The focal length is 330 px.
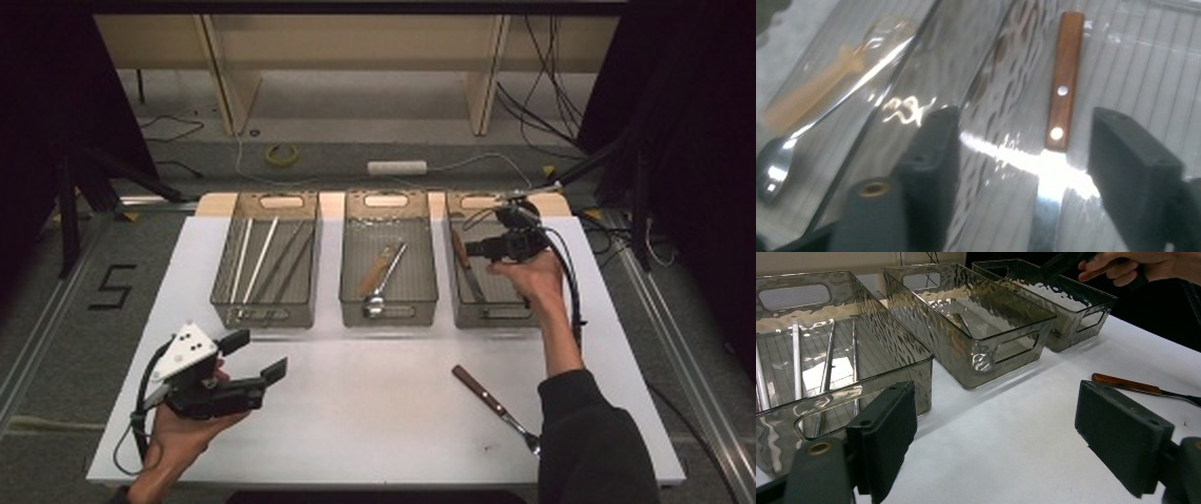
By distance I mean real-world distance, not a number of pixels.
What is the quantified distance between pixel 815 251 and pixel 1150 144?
7.7 centimetres

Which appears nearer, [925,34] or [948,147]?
[948,147]

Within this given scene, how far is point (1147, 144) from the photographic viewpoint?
7.7cm

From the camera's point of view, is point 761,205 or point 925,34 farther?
point 761,205

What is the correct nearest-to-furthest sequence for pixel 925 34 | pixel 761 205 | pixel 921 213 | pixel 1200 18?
1. pixel 921 213
2. pixel 925 34
3. pixel 1200 18
4. pixel 761 205

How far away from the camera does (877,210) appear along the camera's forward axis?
0.212ft

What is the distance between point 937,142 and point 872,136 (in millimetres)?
76

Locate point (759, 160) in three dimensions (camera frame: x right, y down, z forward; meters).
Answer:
(-0.150, 0.023, 0.233)

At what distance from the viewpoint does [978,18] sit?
208 millimetres

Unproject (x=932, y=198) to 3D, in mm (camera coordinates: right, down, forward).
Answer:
(-10, 16, 75)

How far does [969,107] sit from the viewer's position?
14.6 cm

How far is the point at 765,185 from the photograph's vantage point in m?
0.23

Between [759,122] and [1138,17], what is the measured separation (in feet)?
0.95

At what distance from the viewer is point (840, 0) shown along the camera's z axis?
0.940 feet

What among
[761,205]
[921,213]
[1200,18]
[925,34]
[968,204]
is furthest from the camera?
[761,205]

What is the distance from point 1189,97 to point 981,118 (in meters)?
0.13

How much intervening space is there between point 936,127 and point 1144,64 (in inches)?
6.63

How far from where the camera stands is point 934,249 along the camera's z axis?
8.0 cm

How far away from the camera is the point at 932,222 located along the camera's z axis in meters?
0.08

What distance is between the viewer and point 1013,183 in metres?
0.20

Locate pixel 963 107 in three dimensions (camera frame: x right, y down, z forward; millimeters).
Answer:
(-6, -8, 139)

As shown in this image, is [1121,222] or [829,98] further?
[829,98]

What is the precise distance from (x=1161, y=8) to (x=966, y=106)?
16.7 centimetres
